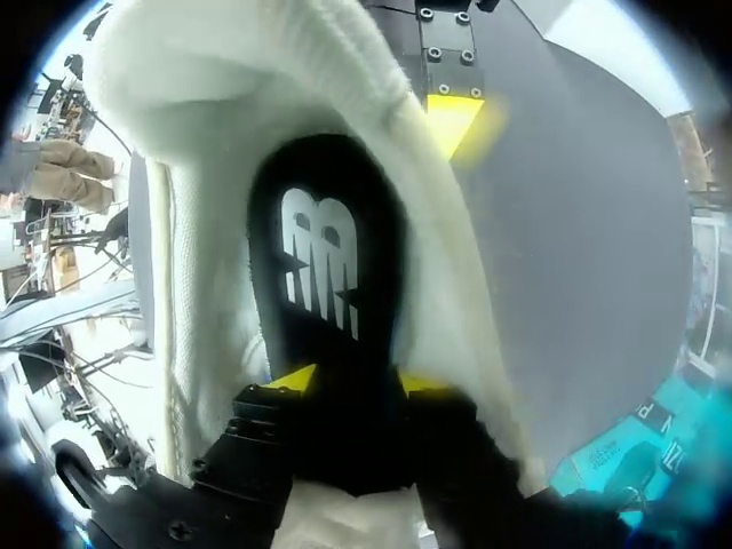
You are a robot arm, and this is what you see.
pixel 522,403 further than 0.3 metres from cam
No

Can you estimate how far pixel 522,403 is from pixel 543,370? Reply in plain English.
Looks like 0.027 metres.

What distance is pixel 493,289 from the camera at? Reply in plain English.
Roughly 0.110 metres from the viewpoint.

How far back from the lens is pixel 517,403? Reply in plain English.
It's about 0.119 metres away.

